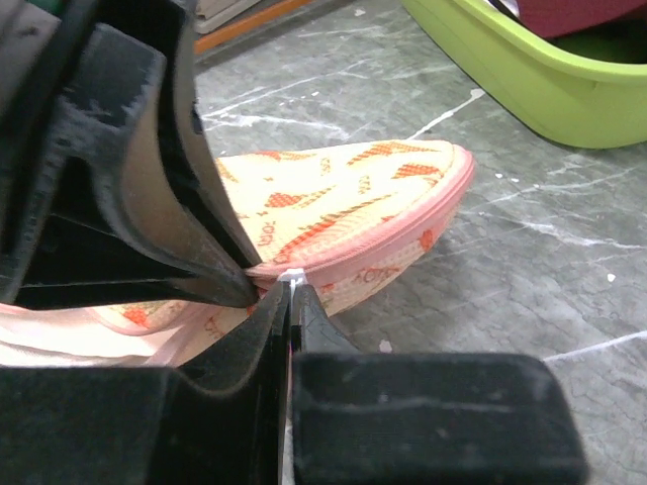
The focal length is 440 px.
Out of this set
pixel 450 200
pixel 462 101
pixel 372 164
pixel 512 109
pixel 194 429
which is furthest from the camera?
pixel 462 101

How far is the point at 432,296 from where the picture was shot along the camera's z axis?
10.05 inches

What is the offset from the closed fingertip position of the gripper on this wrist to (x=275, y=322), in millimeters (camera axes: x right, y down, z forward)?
(-1, 1, -46)

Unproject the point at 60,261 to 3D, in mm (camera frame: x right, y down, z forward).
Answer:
(-72, 5, 118)

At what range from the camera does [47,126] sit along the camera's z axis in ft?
0.202

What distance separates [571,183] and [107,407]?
31.5 centimetres

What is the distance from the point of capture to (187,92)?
0.336 ft

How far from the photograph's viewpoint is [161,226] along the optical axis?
0.098 metres

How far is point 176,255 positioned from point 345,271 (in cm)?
6.7

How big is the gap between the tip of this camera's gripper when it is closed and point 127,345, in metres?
0.076

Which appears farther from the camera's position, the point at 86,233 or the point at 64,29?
the point at 86,233

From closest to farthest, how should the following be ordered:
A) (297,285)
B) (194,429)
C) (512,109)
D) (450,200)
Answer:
(194,429)
(297,285)
(450,200)
(512,109)

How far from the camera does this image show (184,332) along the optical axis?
0.541 feet

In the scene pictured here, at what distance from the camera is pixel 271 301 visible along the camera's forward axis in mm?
121

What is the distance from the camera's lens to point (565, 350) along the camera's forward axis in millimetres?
227

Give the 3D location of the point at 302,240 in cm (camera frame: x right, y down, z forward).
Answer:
(-0.8, -0.1, 16.7)

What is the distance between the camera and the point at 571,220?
271 millimetres

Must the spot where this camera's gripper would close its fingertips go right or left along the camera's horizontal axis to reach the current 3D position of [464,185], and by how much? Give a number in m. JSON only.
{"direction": "right", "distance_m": 0.069}

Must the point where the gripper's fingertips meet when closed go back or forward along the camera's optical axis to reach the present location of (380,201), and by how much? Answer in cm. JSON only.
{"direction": "forward", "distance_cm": 2.6}

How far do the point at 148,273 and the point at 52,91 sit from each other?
0.254 feet

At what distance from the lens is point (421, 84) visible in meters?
0.369

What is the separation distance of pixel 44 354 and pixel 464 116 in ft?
1.025

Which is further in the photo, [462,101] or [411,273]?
[462,101]

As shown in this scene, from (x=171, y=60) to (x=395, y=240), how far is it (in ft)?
0.335

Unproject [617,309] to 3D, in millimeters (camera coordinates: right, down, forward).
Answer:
(156, 36, 235)

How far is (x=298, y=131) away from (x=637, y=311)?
0.257 meters

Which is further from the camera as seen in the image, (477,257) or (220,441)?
(477,257)
